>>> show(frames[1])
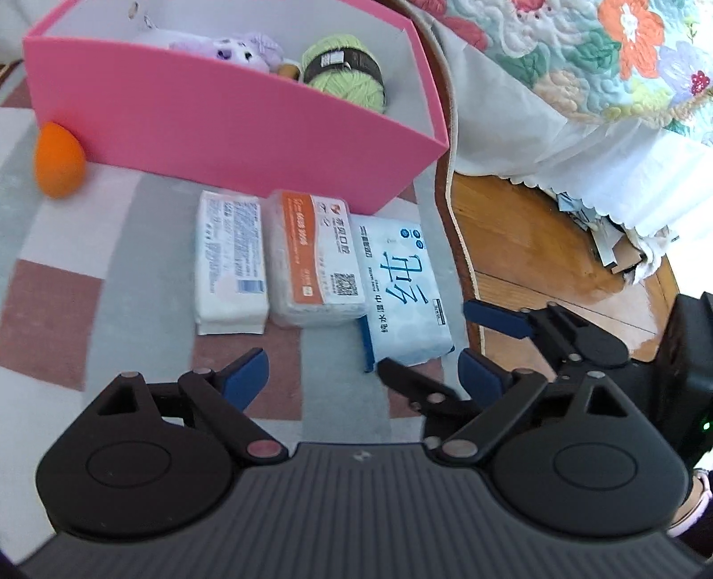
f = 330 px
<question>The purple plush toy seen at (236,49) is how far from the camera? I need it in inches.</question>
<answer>9</answer>
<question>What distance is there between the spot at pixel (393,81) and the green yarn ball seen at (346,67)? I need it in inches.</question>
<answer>2</answer>
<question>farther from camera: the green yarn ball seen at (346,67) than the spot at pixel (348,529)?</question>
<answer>yes</answer>
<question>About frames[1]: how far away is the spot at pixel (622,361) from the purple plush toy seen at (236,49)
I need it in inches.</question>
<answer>15</answer>
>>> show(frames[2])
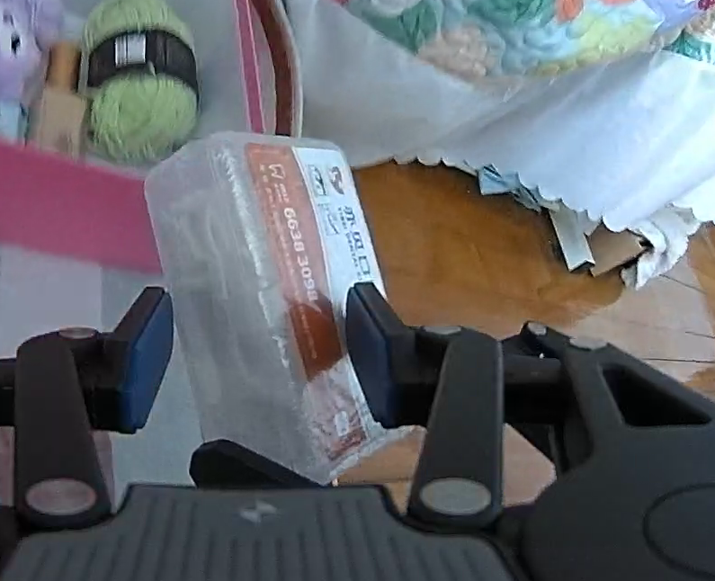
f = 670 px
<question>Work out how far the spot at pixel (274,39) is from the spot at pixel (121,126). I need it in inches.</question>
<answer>6</answer>
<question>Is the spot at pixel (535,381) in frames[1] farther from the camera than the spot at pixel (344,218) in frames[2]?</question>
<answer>no</answer>
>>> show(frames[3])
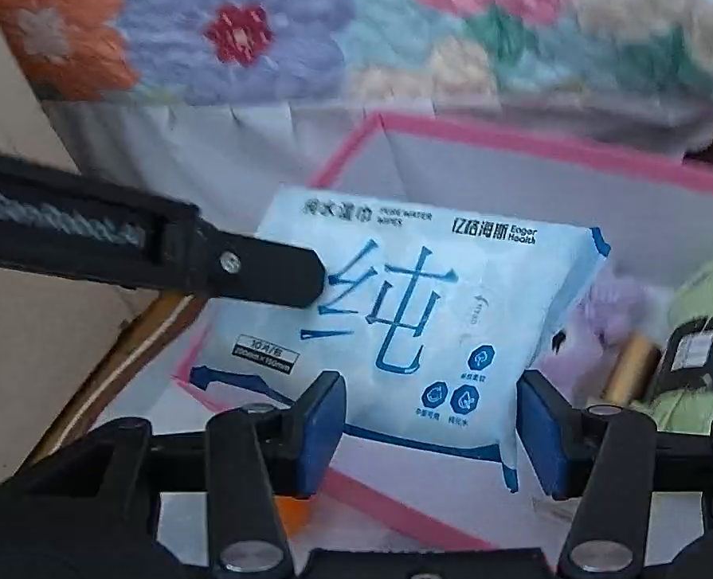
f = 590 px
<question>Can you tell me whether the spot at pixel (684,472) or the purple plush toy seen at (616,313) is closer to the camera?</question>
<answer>spot at pixel (684,472)</answer>
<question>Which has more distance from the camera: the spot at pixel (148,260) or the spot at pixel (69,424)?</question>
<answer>spot at pixel (69,424)</answer>
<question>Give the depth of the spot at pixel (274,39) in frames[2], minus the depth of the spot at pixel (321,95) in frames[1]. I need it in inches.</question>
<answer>13</answer>
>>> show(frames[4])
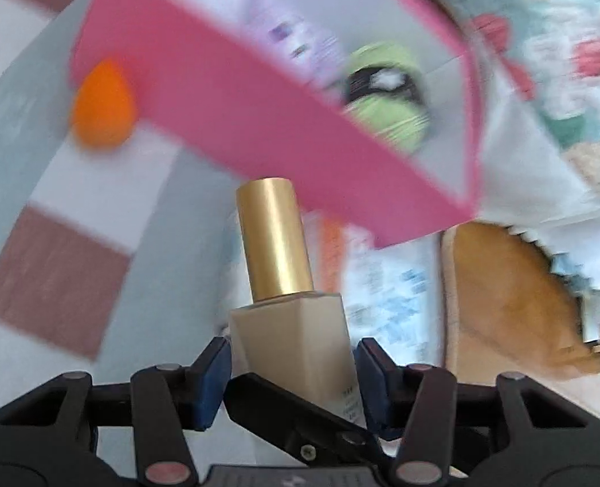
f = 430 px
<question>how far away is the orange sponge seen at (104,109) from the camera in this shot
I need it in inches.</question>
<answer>9</answer>
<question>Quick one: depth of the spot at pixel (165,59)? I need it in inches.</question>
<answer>8</answer>
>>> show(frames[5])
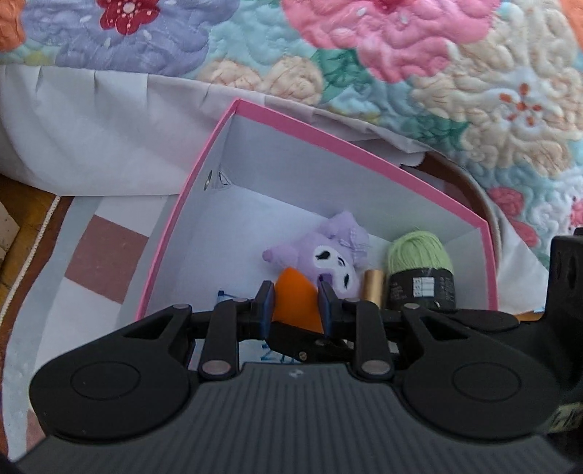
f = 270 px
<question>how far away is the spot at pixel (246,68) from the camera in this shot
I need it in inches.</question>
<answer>8</answer>
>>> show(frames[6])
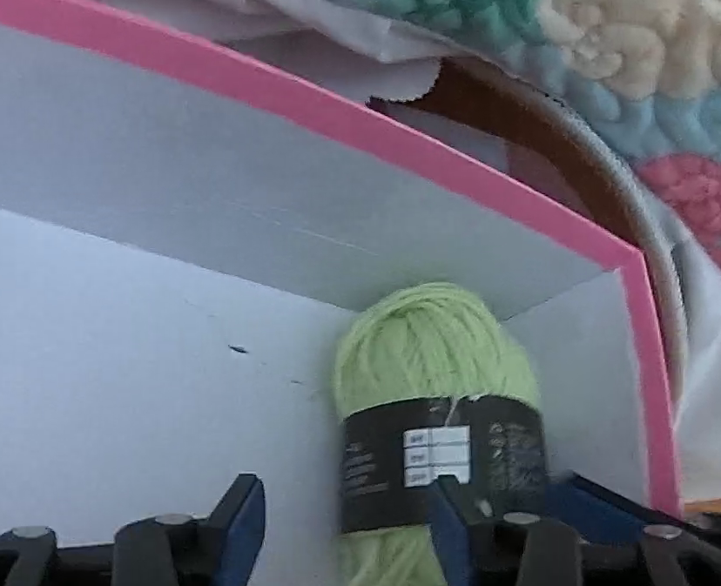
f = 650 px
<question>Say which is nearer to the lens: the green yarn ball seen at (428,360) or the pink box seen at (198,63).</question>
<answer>pink box</answer>
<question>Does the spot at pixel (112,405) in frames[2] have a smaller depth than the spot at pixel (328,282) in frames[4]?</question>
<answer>yes</answer>
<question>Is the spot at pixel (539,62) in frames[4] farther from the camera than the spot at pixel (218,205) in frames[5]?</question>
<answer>yes</answer>
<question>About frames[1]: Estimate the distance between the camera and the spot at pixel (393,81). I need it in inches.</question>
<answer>11</answer>
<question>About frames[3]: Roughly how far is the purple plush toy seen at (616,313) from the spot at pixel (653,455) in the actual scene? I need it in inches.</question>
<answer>10</answer>
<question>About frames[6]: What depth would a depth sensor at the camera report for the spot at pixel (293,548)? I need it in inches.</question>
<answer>9</answer>
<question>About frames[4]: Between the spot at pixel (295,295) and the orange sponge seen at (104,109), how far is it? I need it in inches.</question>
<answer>6</answer>
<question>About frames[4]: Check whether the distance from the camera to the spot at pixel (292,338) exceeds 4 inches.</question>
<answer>yes</answer>
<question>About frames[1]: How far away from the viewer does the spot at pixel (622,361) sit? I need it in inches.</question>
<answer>6</answer>
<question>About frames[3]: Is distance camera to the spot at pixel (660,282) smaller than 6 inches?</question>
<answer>no</answer>
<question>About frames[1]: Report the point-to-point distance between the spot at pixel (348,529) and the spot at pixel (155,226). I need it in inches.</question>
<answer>8</answer>
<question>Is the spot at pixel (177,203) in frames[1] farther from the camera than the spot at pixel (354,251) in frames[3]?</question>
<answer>yes</answer>
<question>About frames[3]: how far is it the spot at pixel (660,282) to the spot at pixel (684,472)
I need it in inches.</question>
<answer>11</answer>
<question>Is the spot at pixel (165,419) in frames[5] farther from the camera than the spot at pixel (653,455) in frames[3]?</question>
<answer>no</answer>
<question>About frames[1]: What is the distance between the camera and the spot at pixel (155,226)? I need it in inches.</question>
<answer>7</answer>
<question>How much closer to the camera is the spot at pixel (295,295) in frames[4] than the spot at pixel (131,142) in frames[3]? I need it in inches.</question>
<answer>12</answer>
